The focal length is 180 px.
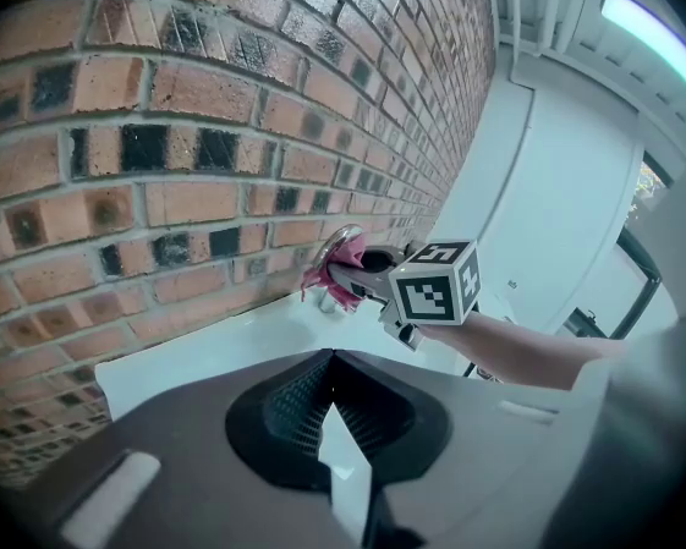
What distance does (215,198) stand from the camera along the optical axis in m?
0.18

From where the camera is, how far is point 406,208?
2.298 feet

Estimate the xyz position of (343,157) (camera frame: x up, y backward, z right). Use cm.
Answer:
(21.1, -29.5, 0.2)

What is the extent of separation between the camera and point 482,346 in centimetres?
18.0

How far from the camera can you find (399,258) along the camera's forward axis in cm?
25.6

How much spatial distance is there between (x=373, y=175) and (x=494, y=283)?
1473 millimetres

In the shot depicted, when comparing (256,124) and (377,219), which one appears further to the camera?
(377,219)

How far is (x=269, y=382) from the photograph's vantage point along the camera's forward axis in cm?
7.0

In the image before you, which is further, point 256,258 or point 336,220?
point 336,220

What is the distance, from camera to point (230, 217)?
0.21 m

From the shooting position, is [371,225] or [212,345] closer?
[212,345]

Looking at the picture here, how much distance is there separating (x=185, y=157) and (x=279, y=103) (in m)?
0.13

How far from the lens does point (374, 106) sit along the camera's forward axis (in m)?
0.27

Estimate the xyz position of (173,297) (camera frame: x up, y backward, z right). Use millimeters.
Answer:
(-36, -200, -237)

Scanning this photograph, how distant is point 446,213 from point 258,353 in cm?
159.4

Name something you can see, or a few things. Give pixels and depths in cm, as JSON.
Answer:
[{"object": "faucet", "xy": [340, 240], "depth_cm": 28.6}]

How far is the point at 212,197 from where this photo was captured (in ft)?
0.58

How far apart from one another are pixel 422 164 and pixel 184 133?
69.5cm
